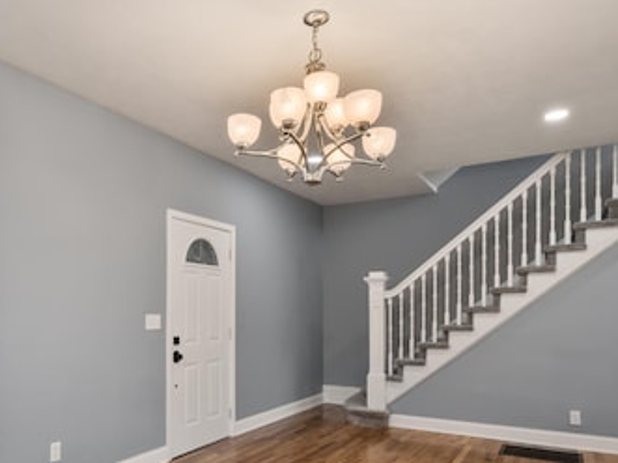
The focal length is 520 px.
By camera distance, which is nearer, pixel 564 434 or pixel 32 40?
pixel 32 40

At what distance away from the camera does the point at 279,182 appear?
5940 mm

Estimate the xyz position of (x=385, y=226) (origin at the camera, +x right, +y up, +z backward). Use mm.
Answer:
(926, 28, -7031)

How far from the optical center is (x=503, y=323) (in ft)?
17.9

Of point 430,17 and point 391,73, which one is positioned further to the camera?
point 391,73

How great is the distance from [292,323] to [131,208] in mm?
2969

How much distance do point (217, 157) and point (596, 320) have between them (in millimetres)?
3789

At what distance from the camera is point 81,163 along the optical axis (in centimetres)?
343

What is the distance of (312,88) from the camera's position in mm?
2683

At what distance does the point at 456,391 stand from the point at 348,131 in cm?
294

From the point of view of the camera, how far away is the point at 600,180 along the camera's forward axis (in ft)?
19.3

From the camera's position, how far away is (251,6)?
2646 millimetres

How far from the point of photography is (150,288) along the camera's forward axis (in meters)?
3.97

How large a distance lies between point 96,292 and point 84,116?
123cm

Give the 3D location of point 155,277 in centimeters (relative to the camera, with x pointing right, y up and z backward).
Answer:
(-126, -37, -405)

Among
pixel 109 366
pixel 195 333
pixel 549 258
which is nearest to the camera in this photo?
pixel 109 366

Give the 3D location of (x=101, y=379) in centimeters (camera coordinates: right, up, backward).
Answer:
(-148, -106, -341)

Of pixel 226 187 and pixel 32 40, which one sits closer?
pixel 32 40

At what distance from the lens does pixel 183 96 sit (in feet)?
11.8

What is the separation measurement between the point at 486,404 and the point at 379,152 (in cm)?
349

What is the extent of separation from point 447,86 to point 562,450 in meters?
3.50

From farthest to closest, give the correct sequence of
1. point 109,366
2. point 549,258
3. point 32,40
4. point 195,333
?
point 549,258 → point 195,333 → point 109,366 → point 32,40

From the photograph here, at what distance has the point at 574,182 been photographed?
6191 millimetres
